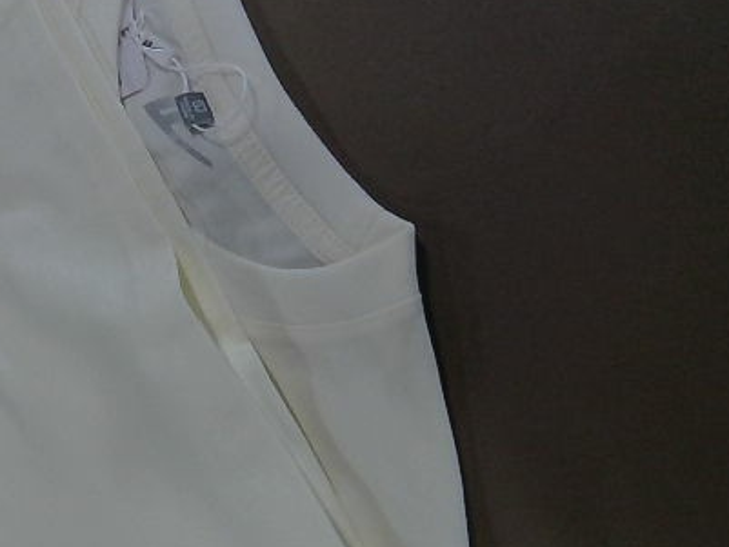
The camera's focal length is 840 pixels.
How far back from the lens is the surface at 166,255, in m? 0.314 m
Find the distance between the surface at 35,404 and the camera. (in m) 0.334 m
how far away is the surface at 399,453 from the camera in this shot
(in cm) 28.1 cm
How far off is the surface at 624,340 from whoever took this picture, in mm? 258 mm
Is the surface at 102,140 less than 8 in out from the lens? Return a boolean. false
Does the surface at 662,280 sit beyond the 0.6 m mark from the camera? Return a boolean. false
